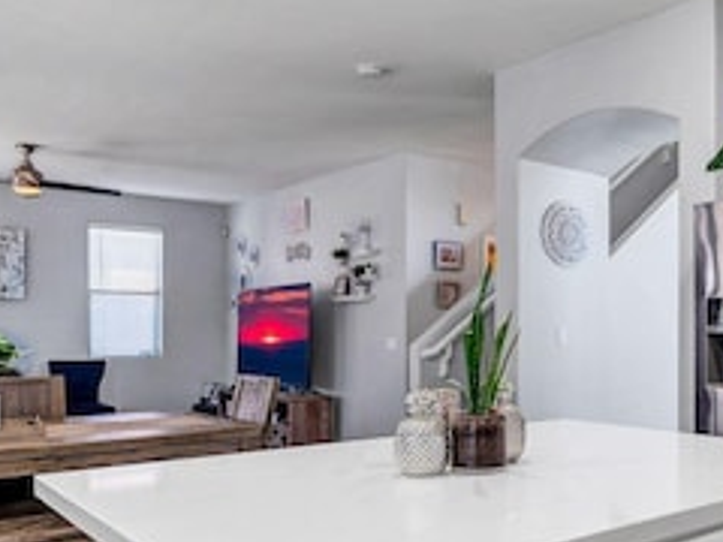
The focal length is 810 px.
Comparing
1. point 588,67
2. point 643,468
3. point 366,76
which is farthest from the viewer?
point 366,76

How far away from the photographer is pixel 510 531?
46.2 inches

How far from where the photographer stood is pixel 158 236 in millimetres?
9934

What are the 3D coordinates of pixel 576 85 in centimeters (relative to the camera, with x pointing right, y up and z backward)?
(113, 96, -413)

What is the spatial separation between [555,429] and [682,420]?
140cm

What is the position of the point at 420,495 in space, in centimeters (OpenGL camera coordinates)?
(11, -41, -148)

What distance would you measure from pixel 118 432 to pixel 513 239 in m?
2.21

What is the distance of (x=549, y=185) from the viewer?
4.70 m

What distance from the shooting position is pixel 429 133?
249 inches

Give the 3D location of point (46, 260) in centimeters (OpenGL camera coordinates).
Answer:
(-299, 6, -930)

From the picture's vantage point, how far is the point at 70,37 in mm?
4661

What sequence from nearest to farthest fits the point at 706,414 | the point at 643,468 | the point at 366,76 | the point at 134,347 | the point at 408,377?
1. the point at 643,468
2. the point at 706,414
3. the point at 366,76
4. the point at 408,377
5. the point at 134,347

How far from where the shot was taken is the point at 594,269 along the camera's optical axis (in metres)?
5.03

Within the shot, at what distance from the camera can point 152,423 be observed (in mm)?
4556

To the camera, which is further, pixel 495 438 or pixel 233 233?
pixel 233 233

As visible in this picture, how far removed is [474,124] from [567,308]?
5.98 feet

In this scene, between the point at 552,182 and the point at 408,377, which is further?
the point at 408,377

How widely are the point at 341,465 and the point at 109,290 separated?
8149 millimetres

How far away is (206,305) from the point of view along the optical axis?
10.1m

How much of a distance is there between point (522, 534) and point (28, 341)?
867 centimetres

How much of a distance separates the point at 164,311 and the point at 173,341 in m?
0.35

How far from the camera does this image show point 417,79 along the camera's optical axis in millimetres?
5020

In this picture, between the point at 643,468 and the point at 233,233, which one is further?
the point at 233,233
